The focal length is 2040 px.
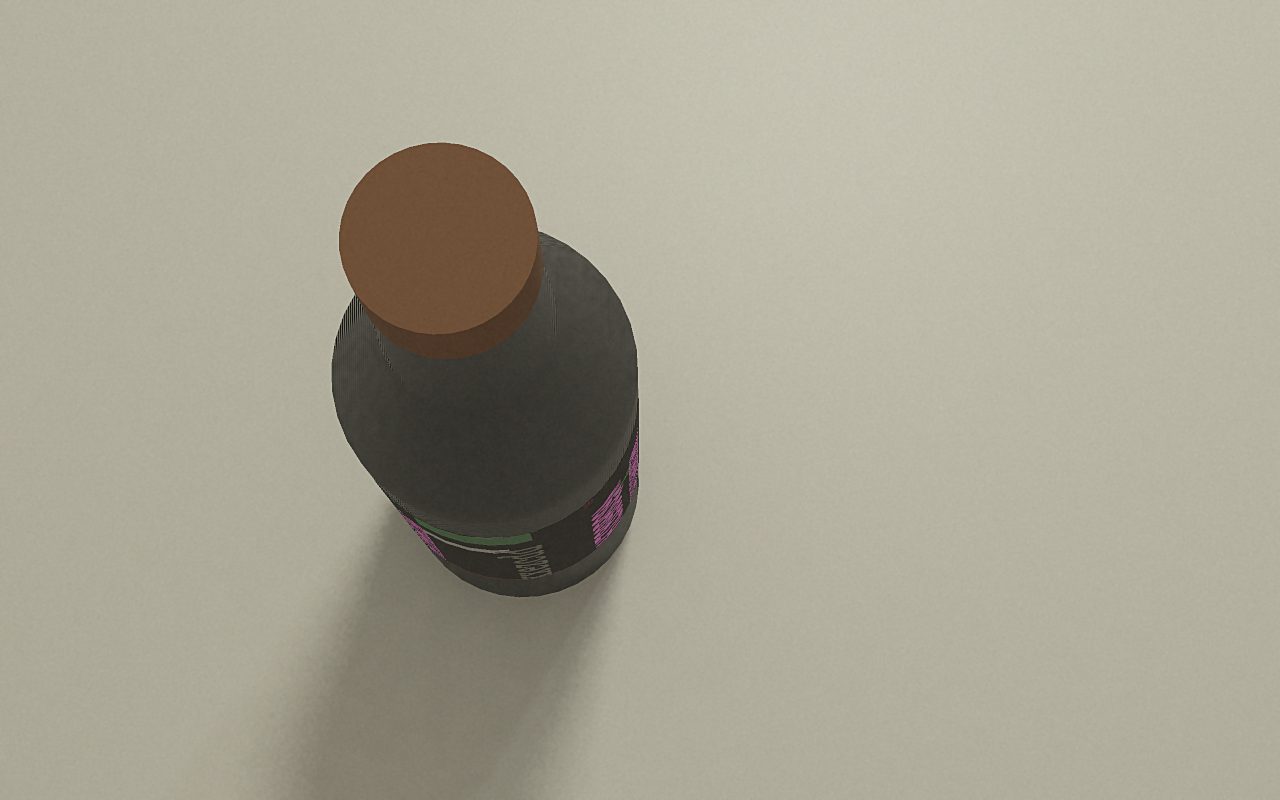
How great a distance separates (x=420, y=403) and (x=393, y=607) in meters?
0.178

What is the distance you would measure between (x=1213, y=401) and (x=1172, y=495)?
28 millimetres

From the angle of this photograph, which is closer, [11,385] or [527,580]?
[527,580]

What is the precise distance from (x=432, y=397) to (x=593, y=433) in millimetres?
44

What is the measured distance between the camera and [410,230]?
0.307 meters

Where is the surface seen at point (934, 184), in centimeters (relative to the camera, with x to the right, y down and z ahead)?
(7.9, -5.8, 54.9)

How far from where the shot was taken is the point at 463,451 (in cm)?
36.8

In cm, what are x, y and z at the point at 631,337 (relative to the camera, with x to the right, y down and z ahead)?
(-0.2, -1.2, 39.7)

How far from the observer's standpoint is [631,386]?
0.394 m

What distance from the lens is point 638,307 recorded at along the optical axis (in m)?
0.542

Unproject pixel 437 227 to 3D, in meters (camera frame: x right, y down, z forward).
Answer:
(-0.031, -0.026, 0.307)

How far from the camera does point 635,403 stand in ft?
1.322

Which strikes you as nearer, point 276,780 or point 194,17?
point 276,780

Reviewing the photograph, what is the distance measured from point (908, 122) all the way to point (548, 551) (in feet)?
0.580

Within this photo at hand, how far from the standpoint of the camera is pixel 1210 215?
54.7cm

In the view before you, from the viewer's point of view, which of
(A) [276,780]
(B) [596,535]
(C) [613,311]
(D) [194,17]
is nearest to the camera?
(C) [613,311]

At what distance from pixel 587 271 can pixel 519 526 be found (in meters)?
0.053

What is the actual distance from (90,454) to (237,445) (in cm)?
3.9

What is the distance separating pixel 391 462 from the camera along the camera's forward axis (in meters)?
0.383

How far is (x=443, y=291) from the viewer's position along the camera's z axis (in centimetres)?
30.5

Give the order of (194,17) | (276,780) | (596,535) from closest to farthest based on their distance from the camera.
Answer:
(596,535)
(276,780)
(194,17)

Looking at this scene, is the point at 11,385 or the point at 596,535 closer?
the point at 596,535

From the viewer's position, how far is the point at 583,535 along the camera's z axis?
1.487 ft
